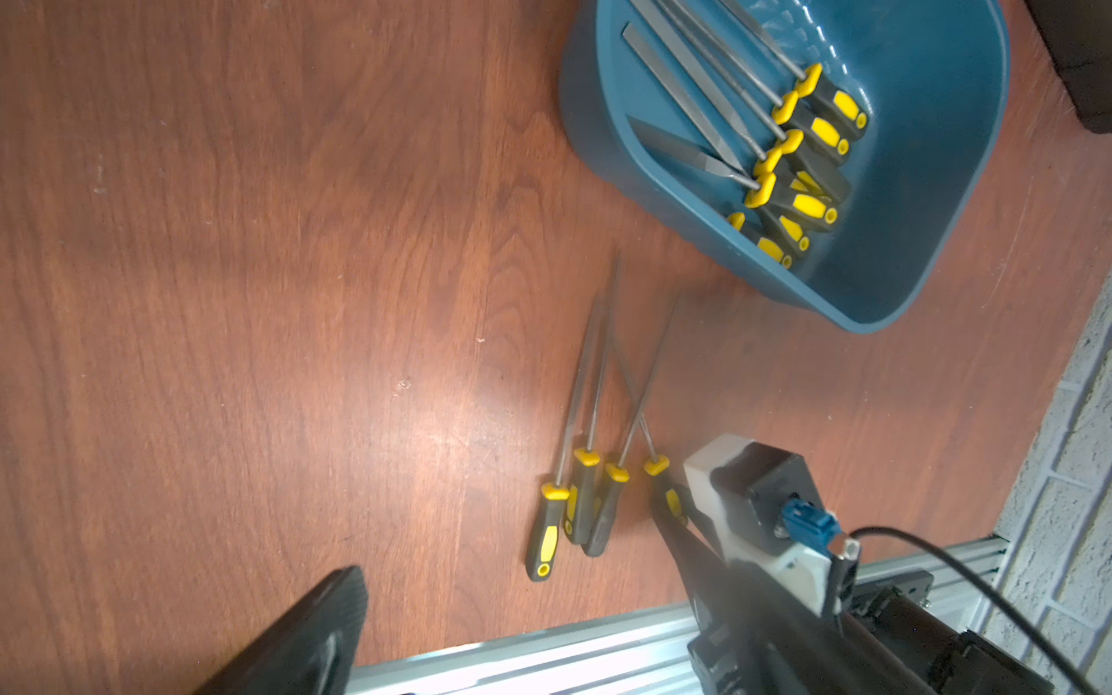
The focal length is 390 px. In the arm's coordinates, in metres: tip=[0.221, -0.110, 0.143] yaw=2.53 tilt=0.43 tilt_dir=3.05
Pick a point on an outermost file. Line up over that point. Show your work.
Outermost file: pixel (655, 466)
Going straight down, the gripper lands at: (458, 389)
Error right in the image ≈ 0.133 m
Error up in the image ≈ -0.070 m
Image right, in the arm's axes = (cos(yaw), sin(yaw)) = (cos(2.53), sin(2.53)) = (-0.819, 0.574)
Image up, in the arm's axes = (-sin(yaw), cos(yaw)) = (-0.574, -0.819)
Move = error right × image right + error up × image up = 0.133 × (-0.819, 0.574) + (-0.070) × (-0.574, -0.819) = (-0.069, 0.134) m
Goal = tip + move = (0.221, -0.110) + (-0.069, 0.134) = (0.152, 0.024) m
Length of the move = √((-0.069)² + 0.134²) = 0.151 m
Lined up before moving (within 0.02 m)? 0.151 ≥ 0.02, so no
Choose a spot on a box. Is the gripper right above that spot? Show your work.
Box: pixel (873, 315)
Going straight down, the gripper lands at: (458, 389)
Error right in the image ≈ 0.240 m
Error up in the image ≈ 0.033 m
Image right, in the arm's axes = (cos(yaw), sin(yaw)) = (cos(2.53), sin(2.53)) = (-0.819, 0.574)
Image up, in the arm's axes = (-sin(yaw), cos(yaw)) = (-0.574, -0.819)
Move = error right × image right + error up × image up = 0.240 × (-0.819, 0.574) + 0.033 × (-0.574, -0.819) = (-0.216, 0.111) m
Goal = tip + move = (0.221, -0.110) + (-0.216, 0.111) = (0.005, 0.001) m
Length of the move = √((-0.216)² + 0.111²) = 0.243 m
Lined up (within 0.02 m)? 0.243 ≥ 0.02, so no
